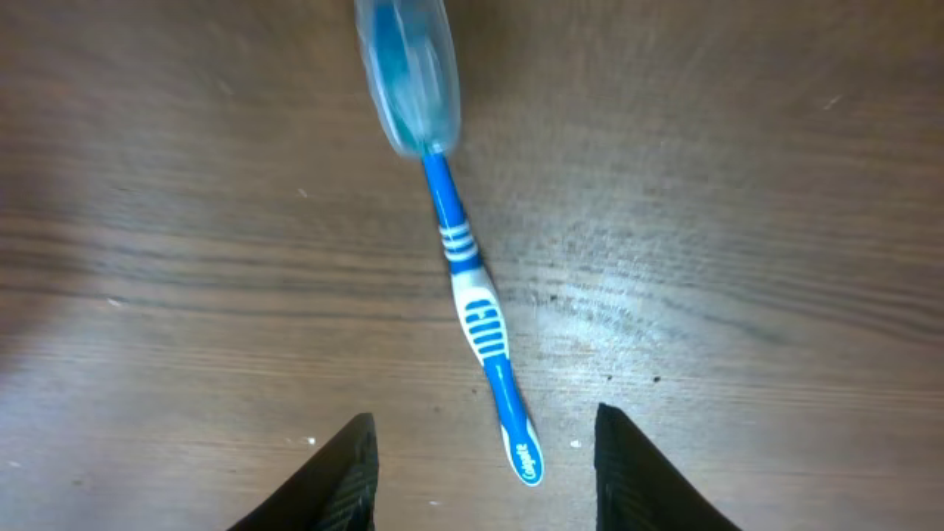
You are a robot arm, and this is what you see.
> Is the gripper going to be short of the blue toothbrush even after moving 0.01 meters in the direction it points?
yes
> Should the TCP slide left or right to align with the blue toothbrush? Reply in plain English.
Relative to my fingers, the blue toothbrush is on my left.
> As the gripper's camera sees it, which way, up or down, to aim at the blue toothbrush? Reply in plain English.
Judging by the wrist camera, the tool tip reaches alignment with the blue toothbrush by moving up.
